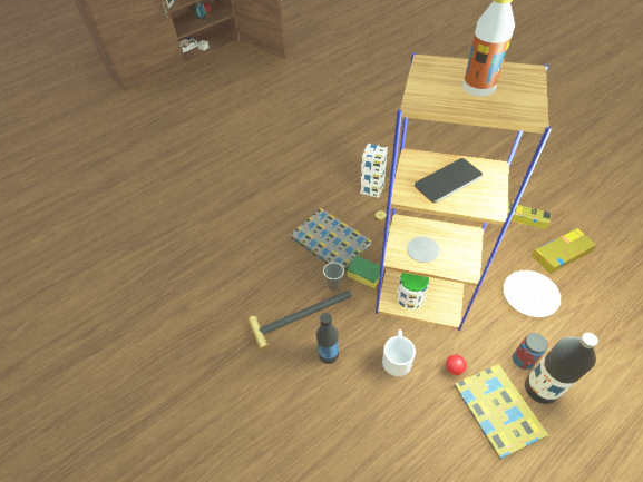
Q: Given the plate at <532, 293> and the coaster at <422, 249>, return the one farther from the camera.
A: The plate lies farther out.
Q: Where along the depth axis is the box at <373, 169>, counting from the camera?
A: 1.61 meters.
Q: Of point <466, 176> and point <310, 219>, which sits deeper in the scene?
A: Point <310, 219>, by depth.
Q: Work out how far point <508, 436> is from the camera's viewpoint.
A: About 1.17 meters.
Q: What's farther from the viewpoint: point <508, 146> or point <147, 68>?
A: The more distant is point <147, 68>.
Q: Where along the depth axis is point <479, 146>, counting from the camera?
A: That's 1.86 meters.
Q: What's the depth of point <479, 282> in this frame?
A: The camera is 1.15 meters from point <479, 282>.
